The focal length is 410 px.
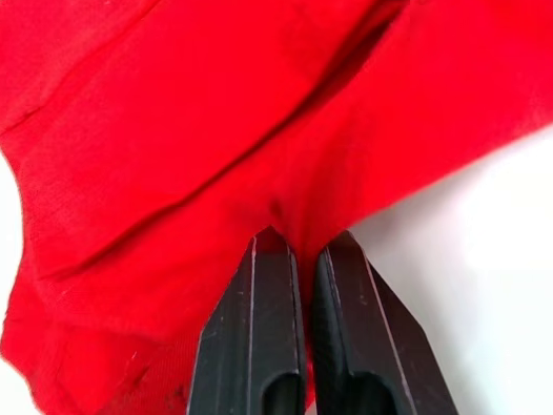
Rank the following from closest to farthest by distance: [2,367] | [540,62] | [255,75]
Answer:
1. [540,62]
2. [255,75]
3. [2,367]

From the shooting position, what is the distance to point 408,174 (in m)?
0.080

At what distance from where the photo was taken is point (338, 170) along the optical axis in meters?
0.082

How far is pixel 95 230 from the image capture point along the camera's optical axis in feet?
0.389

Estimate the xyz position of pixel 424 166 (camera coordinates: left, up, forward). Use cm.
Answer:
(-2.9, 0.8, 8.0)

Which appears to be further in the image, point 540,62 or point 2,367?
point 2,367

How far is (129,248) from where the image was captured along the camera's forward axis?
115 mm

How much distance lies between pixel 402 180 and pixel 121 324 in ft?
0.272

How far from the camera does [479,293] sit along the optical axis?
0.273ft

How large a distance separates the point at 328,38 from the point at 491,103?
0.036 meters

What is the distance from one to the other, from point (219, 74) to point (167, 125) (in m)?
0.020

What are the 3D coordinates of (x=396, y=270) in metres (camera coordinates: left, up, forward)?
(-0.025, -0.013, 0.087)

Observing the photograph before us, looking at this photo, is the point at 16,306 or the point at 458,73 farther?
the point at 16,306

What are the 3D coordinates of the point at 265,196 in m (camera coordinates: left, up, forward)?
(0.003, 0.003, 0.096)

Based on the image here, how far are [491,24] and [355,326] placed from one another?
0.197 feet

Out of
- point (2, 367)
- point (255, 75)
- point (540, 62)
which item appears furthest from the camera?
point (2, 367)

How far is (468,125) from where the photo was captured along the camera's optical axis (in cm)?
7.7

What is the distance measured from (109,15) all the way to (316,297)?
123mm

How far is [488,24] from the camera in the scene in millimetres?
74

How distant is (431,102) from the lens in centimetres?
7.8

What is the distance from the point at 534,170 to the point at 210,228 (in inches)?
2.86

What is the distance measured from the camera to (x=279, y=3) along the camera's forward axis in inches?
3.87

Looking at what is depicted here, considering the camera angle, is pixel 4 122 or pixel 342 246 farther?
pixel 4 122
